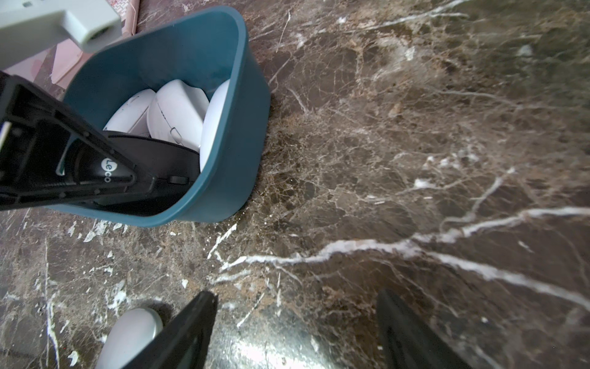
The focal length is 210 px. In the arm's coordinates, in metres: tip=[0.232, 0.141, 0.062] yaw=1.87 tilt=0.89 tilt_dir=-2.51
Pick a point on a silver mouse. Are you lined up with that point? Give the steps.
Silver mouse: at (131, 335)
Going straight down, the gripper lands at: (322, 293)
Offset right in the image ≈ -0.154 m
Offset up in the image ≈ -0.033 m
Image right, in the arm's axes = (cos(yaw), sin(yaw)) = (cos(1.87), sin(1.87)) = (-0.295, 0.956)
Image up, in the arm's axes = (-sin(yaw), cos(yaw)) = (-0.956, -0.295)
Move = offset right × image right + offset up × image up = -0.154 × (-0.295, 0.956) + (-0.033) × (-0.956, -0.295) = (0.077, -0.137) m
Target = tip + move = (0.232, 0.141) + (0.077, -0.137) = (0.309, 0.004) m
Length of the move = √(0.077² + (-0.137)²) = 0.157 m
Lined up (within 0.02 m)? 0.157 ≥ 0.02, so no
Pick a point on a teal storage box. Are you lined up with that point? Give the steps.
Teal storage box: at (223, 134)
Going straight down, the gripper lands at: (322, 293)
Offset right in the image ≈ -0.039 m
Offset up in the image ≈ 0.083 m
Image right, in the arm's axes = (cos(yaw), sin(yaw)) = (cos(1.87), sin(1.87)) = (-0.295, 0.956)
Image up, in the arm's axes = (-sin(yaw), cos(yaw)) = (-0.956, -0.295)
Move = offset right × image right + offset up × image up = -0.039 × (-0.295, 0.956) + 0.083 × (-0.956, -0.295) = (-0.068, -0.062) m
Target = tip + move = (0.232, 0.141) + (-0.068, -0.062) = (0.164, 0.079) m
Length of the move = √((-0.068)² + (-0.062)²) = 0.092 m
Lined up (within 0.02 m)? 0.092 ≥ 0.02, so no
